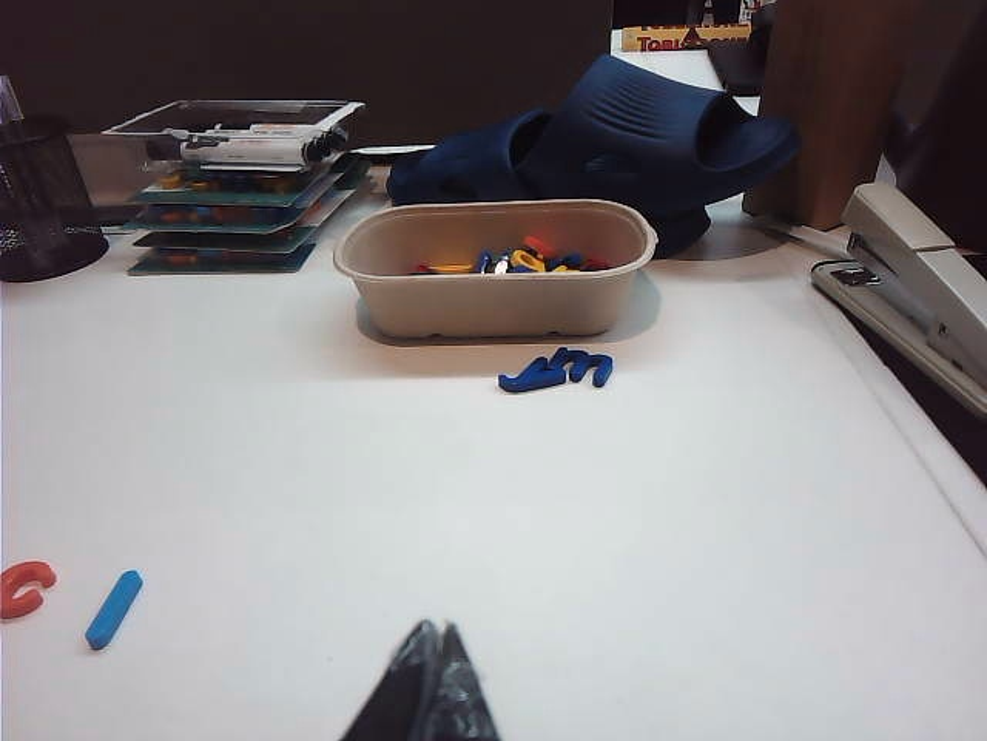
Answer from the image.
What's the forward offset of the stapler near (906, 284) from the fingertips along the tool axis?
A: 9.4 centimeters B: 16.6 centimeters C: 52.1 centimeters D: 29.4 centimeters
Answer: D
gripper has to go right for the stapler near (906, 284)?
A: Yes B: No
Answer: A
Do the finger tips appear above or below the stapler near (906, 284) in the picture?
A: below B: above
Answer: A
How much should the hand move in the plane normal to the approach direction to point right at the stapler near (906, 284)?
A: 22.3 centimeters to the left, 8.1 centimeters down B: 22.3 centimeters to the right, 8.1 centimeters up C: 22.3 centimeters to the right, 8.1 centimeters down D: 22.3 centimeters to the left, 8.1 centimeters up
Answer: C
